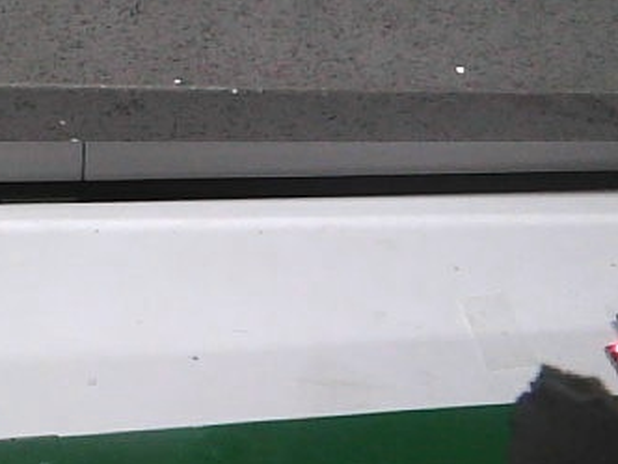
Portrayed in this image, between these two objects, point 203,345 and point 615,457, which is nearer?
point 615,457

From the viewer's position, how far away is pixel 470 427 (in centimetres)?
40.0

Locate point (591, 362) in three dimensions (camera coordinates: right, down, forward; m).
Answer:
(0.153, 0.071, 0.519)

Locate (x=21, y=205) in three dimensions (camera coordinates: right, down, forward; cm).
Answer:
(-16.4, -1.5, 50.8)

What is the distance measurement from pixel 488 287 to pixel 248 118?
17.3 cm

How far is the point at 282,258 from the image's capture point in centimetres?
52.2

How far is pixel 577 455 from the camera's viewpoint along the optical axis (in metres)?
0.097

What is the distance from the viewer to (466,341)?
511 millimetres

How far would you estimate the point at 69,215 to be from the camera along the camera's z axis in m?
0.509

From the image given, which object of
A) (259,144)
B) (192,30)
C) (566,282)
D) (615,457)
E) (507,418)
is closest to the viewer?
(615,457)

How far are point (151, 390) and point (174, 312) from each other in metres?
0.049

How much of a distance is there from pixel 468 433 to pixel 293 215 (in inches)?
7.47

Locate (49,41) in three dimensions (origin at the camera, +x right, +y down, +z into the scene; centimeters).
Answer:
(-13.2, -9.7, 45.5)

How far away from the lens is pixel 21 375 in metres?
0.441

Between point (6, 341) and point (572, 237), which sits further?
point (572, 237)

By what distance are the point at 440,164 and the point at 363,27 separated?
0.102m

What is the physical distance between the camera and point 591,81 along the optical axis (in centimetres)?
52.1

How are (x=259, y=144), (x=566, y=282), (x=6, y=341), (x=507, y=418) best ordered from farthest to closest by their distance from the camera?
1. (x=566, y=282)
2. (x=259, y=144)
3. (x=6, y=341)
4. (x=507, y=418)

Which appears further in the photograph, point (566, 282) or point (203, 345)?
point (566, 282)

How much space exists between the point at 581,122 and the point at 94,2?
0.920 feet

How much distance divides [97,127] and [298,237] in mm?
137

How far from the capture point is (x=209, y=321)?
19.06 inches

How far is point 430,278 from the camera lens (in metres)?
0.534
